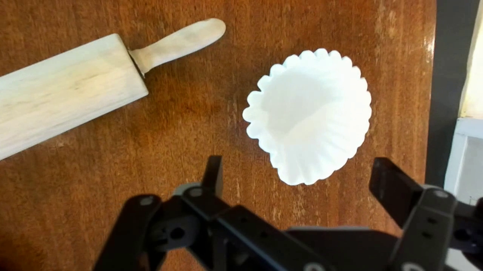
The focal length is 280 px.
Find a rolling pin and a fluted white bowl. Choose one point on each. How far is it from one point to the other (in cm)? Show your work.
Rolling pin: at (71, 88), depth ≈ 21.0 cm
Fluted white bowl: at (309, 117), depth ≈ 33.3 cm
Gap across the image ≈ 21.0 cm
Depth gap = 33.3 − 21.0 = 12.3 cm
Distance = √(gap across the image² + depth gap²) = √(21.0² + 12.3²) = 24.3 cm
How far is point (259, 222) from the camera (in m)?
0.090
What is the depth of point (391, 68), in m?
0.375
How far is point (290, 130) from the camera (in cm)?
33.5
